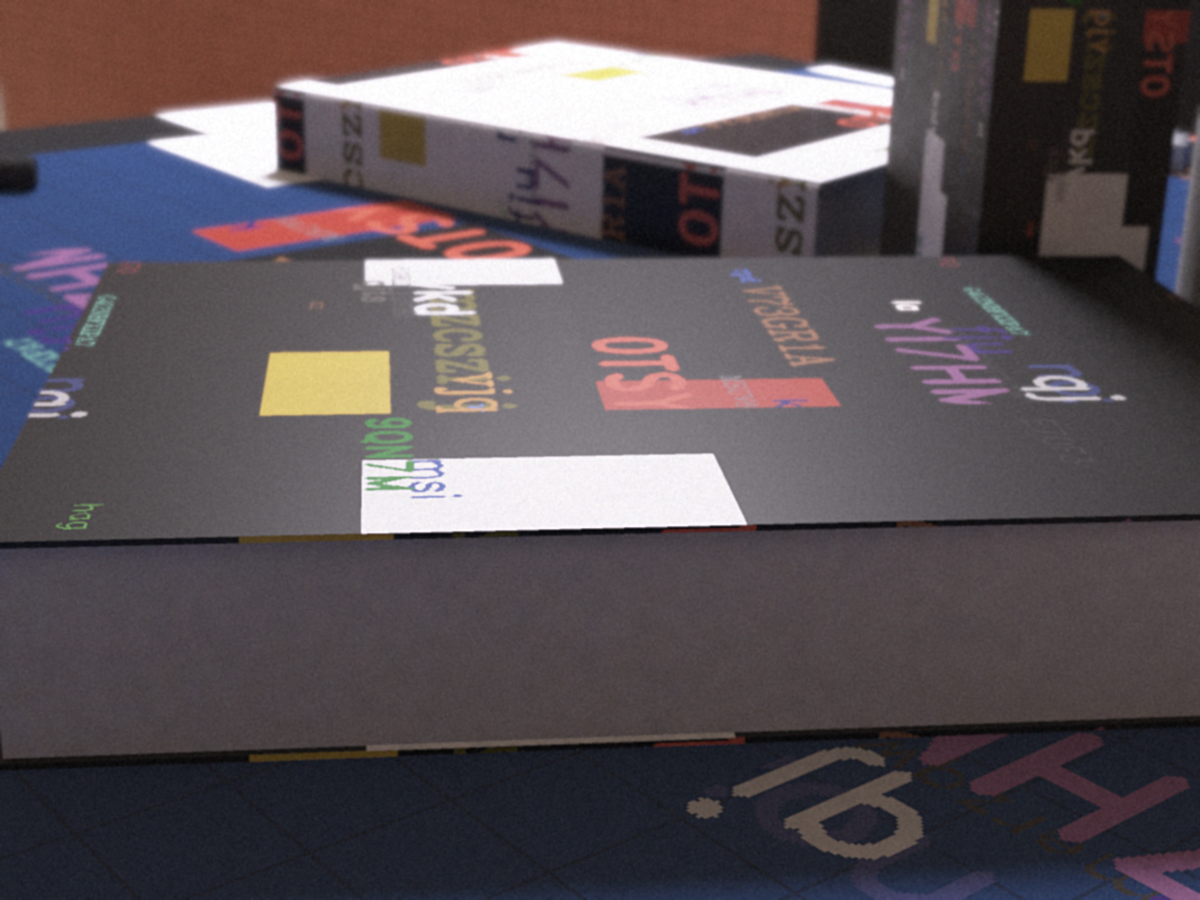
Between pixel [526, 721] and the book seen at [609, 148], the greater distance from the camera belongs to the book seen at [609, 148].
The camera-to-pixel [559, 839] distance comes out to 0.235 m.
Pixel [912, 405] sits 0.295 m from the camera.
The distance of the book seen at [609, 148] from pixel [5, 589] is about 0.308 m.
